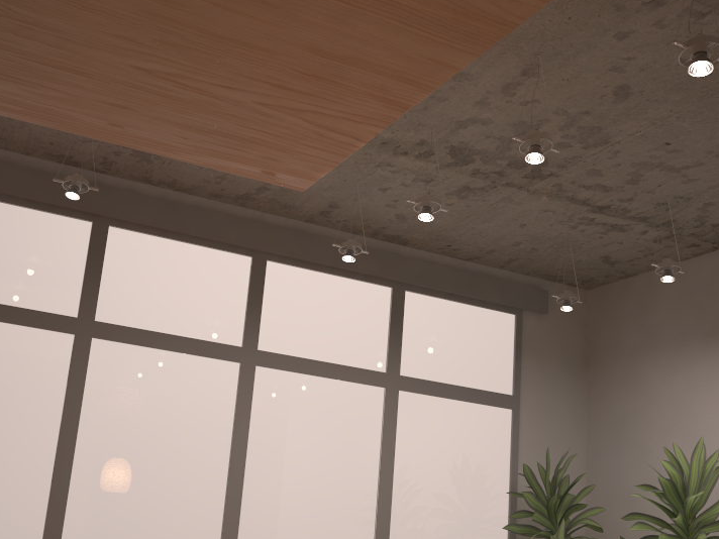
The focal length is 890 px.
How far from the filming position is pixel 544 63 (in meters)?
3.85

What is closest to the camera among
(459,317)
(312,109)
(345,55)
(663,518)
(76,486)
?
(345,55)

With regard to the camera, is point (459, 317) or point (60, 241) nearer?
point (60, 241)

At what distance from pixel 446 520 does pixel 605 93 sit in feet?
10.0

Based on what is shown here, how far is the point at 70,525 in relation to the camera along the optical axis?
15.6ft

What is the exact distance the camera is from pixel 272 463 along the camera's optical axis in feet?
17.6

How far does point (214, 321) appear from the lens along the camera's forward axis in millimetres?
5426

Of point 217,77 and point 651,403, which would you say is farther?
point 651,403

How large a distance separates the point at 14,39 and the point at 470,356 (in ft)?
14.3

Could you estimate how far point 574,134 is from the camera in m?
4.46

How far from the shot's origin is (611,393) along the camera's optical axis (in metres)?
6.42

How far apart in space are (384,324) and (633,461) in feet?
6.30

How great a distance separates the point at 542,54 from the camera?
3783mm

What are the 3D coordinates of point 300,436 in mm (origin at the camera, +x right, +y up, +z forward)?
(-369, -1043, 5507)

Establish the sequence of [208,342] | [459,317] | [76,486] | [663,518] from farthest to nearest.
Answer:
[459,317]
[663,518]
[208,342]
[76,486]

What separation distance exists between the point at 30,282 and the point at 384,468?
2484 millimetres

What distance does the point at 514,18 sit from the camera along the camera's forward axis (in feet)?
7.18

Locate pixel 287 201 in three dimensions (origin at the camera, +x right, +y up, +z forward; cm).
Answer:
(-45, 42, 555)

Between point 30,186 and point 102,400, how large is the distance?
1.30 meters

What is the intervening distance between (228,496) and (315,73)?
3.37 m

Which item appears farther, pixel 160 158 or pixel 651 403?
pixel 651 403

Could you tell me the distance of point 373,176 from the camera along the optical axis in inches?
201

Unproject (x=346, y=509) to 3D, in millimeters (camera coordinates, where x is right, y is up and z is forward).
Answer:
(-80, -1506, 5536)
